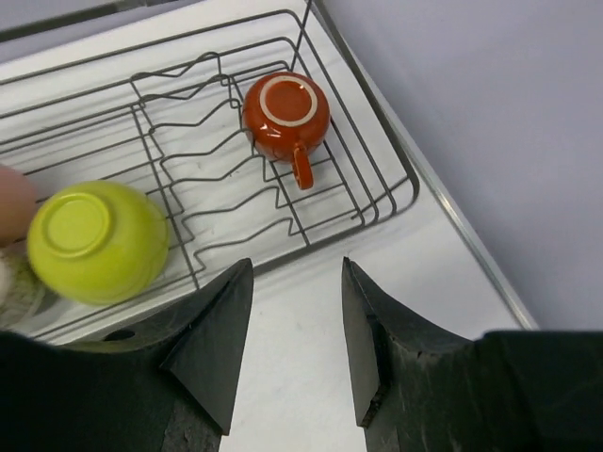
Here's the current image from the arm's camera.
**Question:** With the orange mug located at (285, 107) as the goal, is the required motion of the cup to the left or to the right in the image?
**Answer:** right

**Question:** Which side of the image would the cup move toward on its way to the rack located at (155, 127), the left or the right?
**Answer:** right

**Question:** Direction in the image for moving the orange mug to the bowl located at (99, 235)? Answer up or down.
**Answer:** down

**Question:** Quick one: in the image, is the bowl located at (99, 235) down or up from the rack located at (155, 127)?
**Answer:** down

